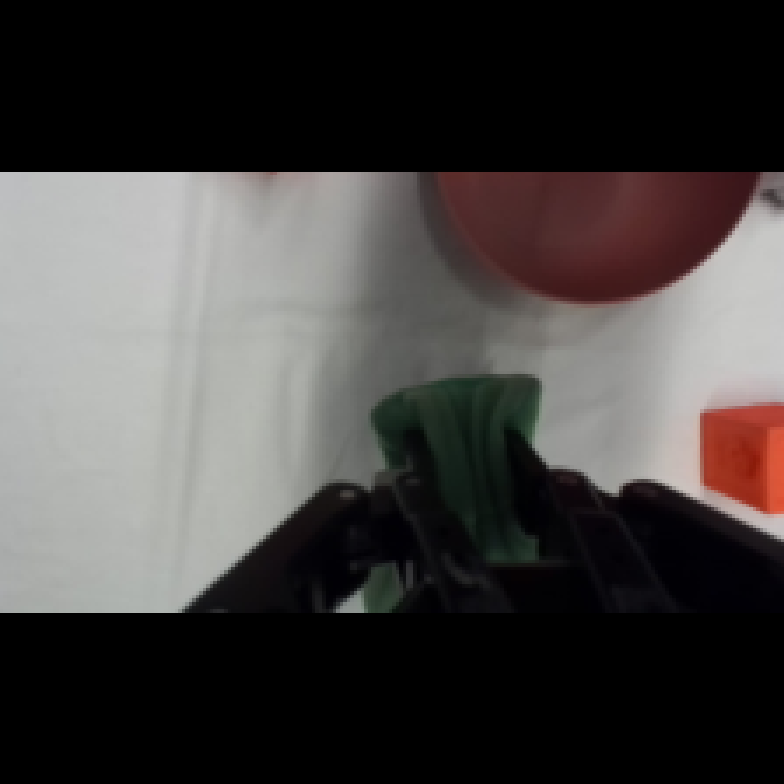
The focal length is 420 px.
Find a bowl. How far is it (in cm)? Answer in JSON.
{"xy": [586, 232], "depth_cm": 27.3}
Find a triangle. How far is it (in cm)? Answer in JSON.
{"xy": [743, 456], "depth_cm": 26.7}
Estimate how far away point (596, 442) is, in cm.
30.0
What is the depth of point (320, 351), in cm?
28.4
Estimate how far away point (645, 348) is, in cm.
29.2
